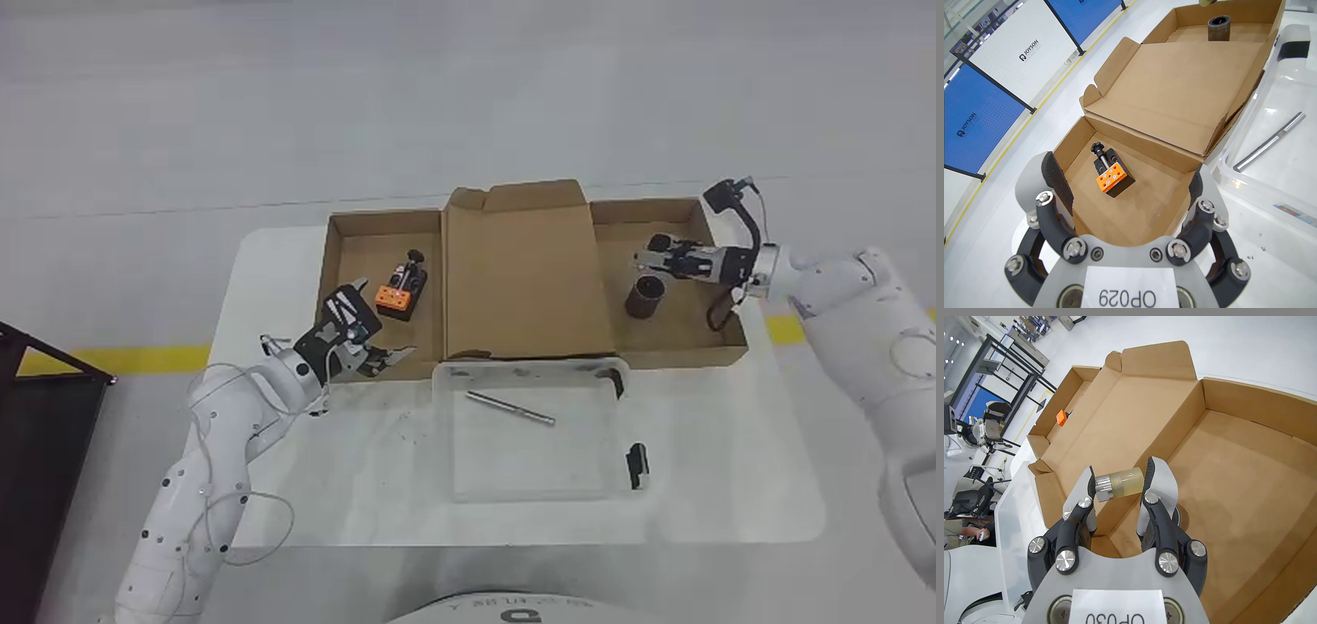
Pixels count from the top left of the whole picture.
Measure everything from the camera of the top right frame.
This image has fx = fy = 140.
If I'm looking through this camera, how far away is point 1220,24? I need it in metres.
0.294 metres
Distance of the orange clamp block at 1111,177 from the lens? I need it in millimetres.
261 millimetres
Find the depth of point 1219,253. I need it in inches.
2.9 inches
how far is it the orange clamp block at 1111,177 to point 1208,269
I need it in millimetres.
198 millimetres
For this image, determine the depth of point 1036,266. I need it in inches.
2.6 inches
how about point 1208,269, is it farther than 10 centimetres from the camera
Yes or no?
yes
